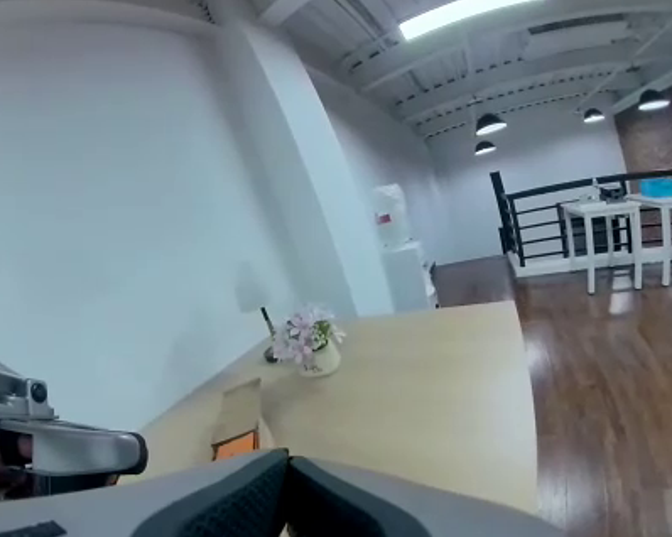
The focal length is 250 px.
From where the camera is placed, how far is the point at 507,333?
58.8cm

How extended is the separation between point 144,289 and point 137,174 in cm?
46.9

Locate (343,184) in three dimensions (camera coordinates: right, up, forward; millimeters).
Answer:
(52, 515, 1602)

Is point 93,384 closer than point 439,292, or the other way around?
point 93,384

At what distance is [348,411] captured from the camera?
0.489 metres

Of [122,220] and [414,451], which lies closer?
[414,451]

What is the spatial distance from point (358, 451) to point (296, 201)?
1.252 meters

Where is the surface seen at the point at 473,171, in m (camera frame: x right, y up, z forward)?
(2.491, 1.815, 4.523)

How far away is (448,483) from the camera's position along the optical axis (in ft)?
0.873

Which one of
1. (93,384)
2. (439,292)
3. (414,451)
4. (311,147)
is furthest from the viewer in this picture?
(439,292)

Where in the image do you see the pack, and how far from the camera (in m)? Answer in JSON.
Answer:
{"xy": [237, 444], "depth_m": 0.352}

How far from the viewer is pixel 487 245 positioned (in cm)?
465.4

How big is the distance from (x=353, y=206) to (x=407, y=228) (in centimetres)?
52.2

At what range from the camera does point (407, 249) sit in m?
1.851

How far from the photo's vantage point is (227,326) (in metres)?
0.991

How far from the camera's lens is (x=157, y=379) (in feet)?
2.281

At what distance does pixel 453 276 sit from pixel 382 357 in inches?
132.21

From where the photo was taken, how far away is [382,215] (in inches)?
75.76
